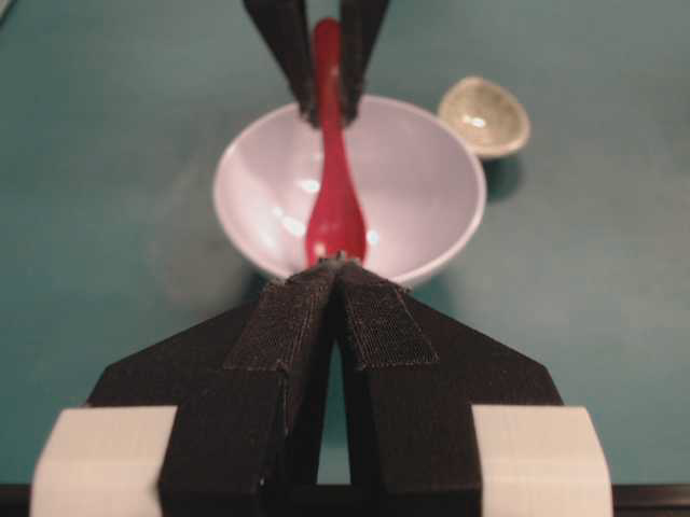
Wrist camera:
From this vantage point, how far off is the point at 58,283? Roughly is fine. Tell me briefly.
It's roughly 15 in from the lens.
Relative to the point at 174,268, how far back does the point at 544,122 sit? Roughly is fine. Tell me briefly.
The point at 544,122 sits 3 in further back.
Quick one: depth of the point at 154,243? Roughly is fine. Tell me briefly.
Roughly 15 in.
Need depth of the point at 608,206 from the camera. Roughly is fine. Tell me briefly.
Around 16 in.
